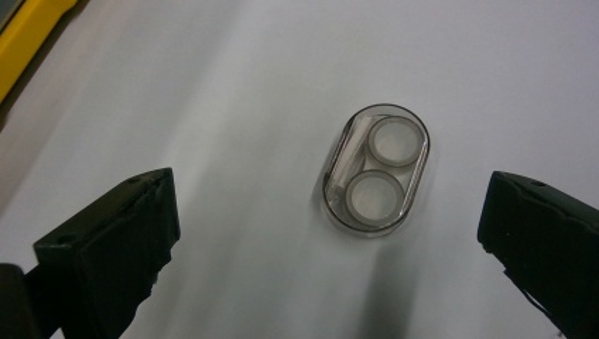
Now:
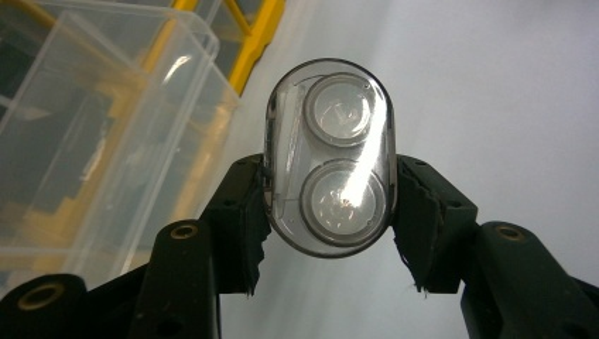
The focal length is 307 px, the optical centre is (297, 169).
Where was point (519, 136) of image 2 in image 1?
[434, 135]
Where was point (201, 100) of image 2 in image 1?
out of view
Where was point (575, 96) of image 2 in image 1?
[517, 76]
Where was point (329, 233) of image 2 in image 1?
moved
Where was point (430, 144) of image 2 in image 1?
[298, 146]
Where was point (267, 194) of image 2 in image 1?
moved
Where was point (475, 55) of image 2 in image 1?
[377, 13]
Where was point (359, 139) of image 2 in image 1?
moved
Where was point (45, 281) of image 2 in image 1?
on the gripper
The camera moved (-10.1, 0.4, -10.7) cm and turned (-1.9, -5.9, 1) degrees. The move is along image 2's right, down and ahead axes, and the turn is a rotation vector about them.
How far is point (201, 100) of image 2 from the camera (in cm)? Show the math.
Match in image 1: out of view, so can't triangulate
Estimated depth ≈ 27.7 cm
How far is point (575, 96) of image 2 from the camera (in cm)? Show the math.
Match in image 1: (517, 76)
Lens distortion: small
With the camera's turn undone = (517, 76) rotated by (1.9, 5.9, -1) degrees = (570, 52)
Disparity in y = 52 - 96 = -44 px
Pixels from centre = 52 - 169 = -117 px
Depth = (focal length · move down - pixels from centre · move ahead) / disparity = (307 · 0.4 - (-117) · (-10.7)) / (-44) = (122.8 - 1251.9) / (-44) = -1129.1 / (-44) = 25.7 cm
